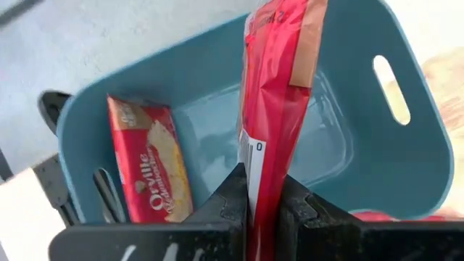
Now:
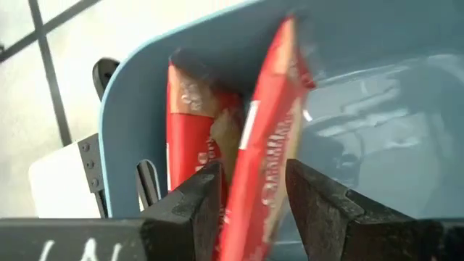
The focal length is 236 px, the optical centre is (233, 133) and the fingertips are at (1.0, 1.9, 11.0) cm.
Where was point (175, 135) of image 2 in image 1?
[121, 145]
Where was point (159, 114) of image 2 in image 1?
[106, 132]
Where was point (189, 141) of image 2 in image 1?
[132, 148]
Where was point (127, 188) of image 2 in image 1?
[89, 193]
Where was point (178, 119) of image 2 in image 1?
[121, 134]
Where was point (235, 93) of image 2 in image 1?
[164, 106]
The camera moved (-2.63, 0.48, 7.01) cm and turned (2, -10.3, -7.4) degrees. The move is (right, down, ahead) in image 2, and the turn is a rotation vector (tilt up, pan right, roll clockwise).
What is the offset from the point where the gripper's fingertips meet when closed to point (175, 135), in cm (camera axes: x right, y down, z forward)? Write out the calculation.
In image 1: (121, 145)
Lens distortion: small
Corrected for the turn = (121, 145) rotated by (-2, 10.3, 7.4) degrees = (168, 141)
Shift in x = 168 - 175 = -7 px, too small to triangulate
Estimated depth ~ 13.5 cm
Right of the camera = (x - centre x) * depth / focal length = (175 - 233) * 13.5 / 236 = -3.3 cm
Down from the camera = (y - centre y) * depth / focal length = (135 - 133) * 13.5 / 236 = 0.1 cm
From the fingertips = (right, down, depth) - fingertips = (-3.3, 0.1, 13.5) - (1.0, 1.9, 11.0) = (-4.3, -1.8, 2.5) cm
Between the fingers? no
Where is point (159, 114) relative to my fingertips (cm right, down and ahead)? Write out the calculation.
In image 1: (106, 132)
Lens distortion: small, but there's too little parallax to triangulate reliably
Estimated depth ~ 16.8 cm
Right of the camera = (x - centre x) * depth / focal length = (159 - 233) * 16.8 / 236 = -5.3 cm
Down from the camera = (y - centre y) * depth / focal length = (114 - 133) * 16.8 / 236 = -1.4 cm
From the fingertips = (right, down, depth) - fingertips = (-5.3, -1.4, 16.8) - (1.0, 1.9, 11.0) = (-6.3, -3.3, 5.8) cm
Between the fingers? no
